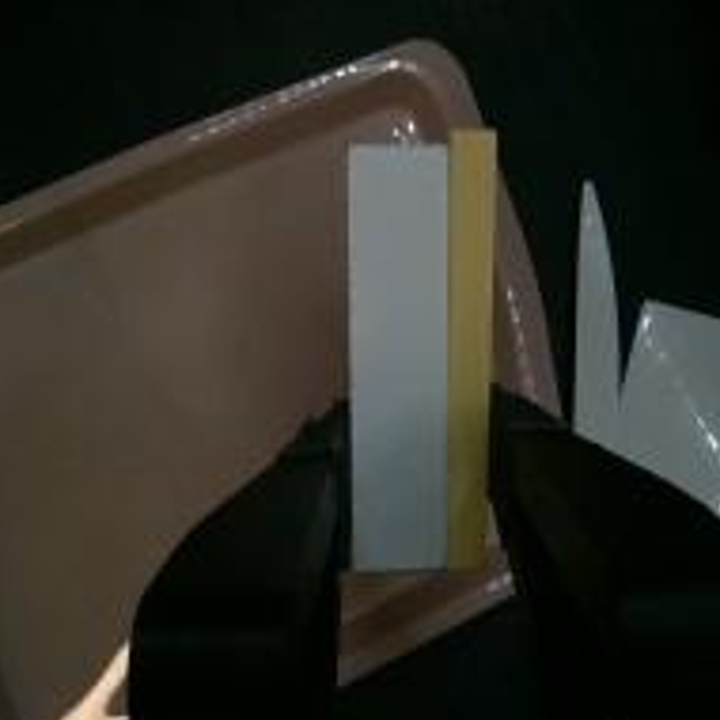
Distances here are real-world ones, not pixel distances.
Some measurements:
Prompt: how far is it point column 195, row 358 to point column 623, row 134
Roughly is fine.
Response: Somewhere around 6 inches.

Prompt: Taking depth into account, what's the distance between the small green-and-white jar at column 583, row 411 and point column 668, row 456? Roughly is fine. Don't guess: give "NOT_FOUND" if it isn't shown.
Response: NOT_FOUND

